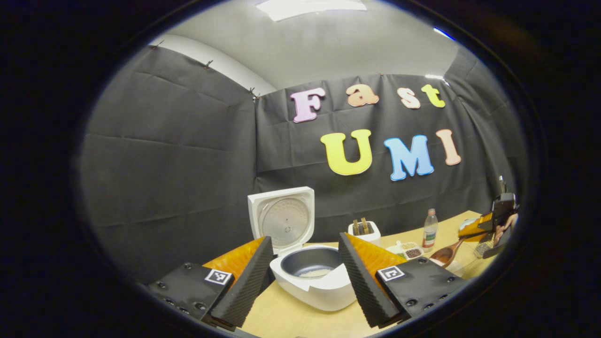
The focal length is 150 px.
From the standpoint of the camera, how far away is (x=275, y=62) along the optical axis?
7.198 ft

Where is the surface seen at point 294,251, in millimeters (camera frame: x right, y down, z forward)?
(-31, 360, 509)

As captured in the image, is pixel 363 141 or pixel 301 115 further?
pixel 301 115

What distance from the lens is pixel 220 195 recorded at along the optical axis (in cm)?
83.7

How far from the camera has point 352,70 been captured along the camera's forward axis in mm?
2156

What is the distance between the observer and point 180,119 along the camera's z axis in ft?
1.962

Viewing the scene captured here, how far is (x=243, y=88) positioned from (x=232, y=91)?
8.04 inches

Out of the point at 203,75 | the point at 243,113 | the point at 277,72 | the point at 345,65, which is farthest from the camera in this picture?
the point at 277,72

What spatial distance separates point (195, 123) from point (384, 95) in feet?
4.456

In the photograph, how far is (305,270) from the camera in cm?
46.6

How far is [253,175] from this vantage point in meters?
1.169

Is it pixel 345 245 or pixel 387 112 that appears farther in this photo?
pixel 387 112

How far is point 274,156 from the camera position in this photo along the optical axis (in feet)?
3.780

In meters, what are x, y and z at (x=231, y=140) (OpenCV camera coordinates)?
(-0.525, -0.256, 0.999)

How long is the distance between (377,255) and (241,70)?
3.357m

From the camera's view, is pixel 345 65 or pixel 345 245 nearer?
pixel 345 245

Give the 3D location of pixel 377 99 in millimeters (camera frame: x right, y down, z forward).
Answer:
(572, -621, 912)

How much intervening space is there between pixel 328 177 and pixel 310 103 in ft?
2.344

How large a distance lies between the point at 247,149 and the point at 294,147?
1.273 ft

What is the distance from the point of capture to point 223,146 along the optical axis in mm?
923

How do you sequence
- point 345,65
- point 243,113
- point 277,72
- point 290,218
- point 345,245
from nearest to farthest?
point 345,245, point 290,218, point 243,113, point 345,65, point 277,72

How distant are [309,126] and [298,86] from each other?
0.512m

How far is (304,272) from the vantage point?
17.98 inches
